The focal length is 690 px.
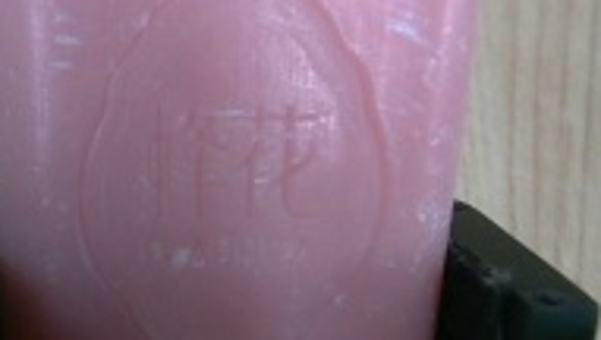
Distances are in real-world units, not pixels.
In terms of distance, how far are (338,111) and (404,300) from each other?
0.023 meters

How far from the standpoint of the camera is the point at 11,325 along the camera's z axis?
0.234 feet

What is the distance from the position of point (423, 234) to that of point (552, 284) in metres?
0.014

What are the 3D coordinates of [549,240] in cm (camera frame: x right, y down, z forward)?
(4.0, 1.2, 12.1)

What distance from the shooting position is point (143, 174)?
6.7 centimetres

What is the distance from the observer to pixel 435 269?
0.080m

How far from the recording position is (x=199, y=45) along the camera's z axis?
0.214 ft

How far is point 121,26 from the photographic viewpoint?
0.210 ft

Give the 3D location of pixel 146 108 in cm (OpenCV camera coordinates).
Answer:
(-1.5, -0.6, 6.6)

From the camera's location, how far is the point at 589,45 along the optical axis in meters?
0.114

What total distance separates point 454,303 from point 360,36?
0.033 m

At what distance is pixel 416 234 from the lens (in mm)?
76

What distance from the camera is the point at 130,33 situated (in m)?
0.064

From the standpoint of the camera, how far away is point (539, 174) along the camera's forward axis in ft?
0.386

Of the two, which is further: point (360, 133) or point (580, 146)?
point (580, 146)

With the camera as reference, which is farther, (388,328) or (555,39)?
(555,39)

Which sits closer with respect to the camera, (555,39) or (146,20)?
(146,20)

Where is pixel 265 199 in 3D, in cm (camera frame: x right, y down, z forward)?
(-0.4, 0.3, 6.9)

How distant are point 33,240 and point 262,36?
0.031 m
